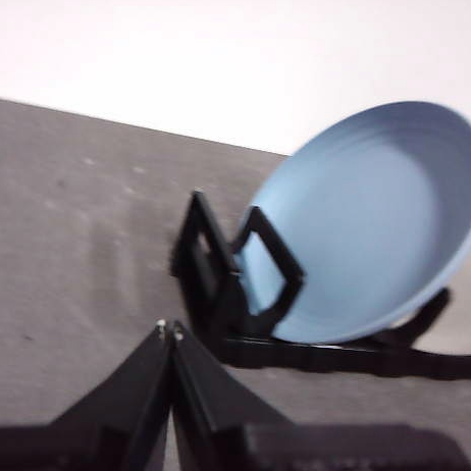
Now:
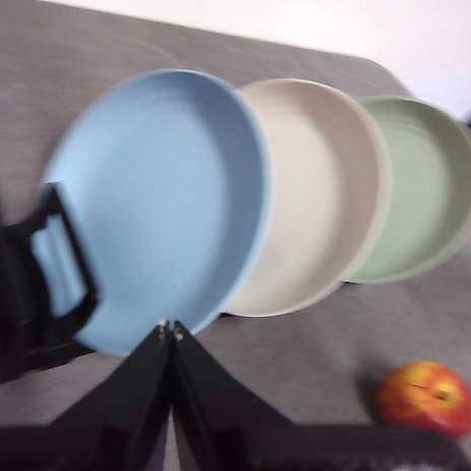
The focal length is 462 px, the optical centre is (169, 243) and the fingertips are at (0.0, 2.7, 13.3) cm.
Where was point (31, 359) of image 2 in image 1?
[229, 345]
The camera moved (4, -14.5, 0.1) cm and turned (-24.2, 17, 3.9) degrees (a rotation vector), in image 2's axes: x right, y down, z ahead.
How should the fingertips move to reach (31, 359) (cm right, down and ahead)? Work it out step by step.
Match in image 1: (229, 345)
Lens distortion: small
Without the rotation = (229, 345) rotated by (24.2, -17, -3.9) degrees = (89, 146)
Disparity in y = 146 - 359 = -213 px
Pixels from centre = 146 - 243 = -97 px
Depth = (focal length * move down - pixels from centre * move ahead) / disparity = (462 * (-14.5) - (-97) * 0.1) / (-213) = (-6699 - (-9.7)) / (-213) = -6689.3 / (-213) = 31.4 cm
Right of the camera = (x - centre x) * depth / focal length = (31 - 169) * 31.4 / 462 = -9.4 cm
Down from the camera = (y - centre y) * depth / focal length = (359 - 243) * 31.4 / 462 = 7.9 cm
Offset = (right, down, depth) - fingertips = (-9.4, 7.9, 31.4) - (0.0, 2.7, 13.3) = (-9.4, 5.2, 18.1) cm
Between the fingers? no
